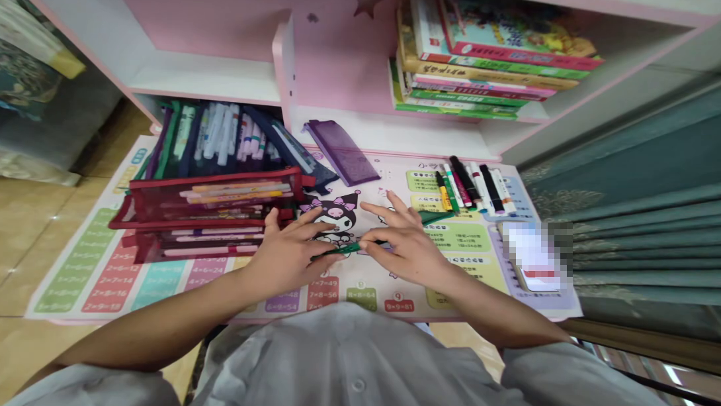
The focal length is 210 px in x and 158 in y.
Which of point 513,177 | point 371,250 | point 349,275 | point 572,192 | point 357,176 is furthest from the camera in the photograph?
point 572,192

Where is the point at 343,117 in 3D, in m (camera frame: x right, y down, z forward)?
(-0.045, -0.270, 0.502)

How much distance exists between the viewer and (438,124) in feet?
1.863

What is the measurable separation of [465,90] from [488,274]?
0.394 meters

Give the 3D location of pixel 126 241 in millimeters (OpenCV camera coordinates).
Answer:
(-339, 74, 249)

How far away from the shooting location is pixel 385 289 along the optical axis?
1.071ft

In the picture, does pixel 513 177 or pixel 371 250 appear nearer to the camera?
pixel 371 250

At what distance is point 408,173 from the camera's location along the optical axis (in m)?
0.461

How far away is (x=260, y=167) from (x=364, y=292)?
32.6 centimetres

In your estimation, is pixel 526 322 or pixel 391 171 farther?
pixel 391 171

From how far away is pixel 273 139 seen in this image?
354 millimetres

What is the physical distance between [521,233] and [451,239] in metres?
0.139

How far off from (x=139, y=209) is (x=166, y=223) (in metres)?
0.038

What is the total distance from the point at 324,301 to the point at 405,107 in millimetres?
424

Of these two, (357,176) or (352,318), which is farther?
(357,176)

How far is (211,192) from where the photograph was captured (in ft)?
0.832

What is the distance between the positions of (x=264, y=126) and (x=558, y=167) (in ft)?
3.486

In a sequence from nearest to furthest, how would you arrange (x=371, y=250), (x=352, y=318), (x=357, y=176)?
1. (x=371, y=250)
2. (x=352, y=318)
3. (x=357, y=176)

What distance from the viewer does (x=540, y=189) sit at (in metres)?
1.074

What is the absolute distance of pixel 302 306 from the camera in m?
0.282

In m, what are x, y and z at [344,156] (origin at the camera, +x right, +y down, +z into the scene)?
(-0.036, -0.128, 0.434)

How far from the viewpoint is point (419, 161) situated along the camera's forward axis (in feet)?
1.595

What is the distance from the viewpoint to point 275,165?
37.4 centimetres
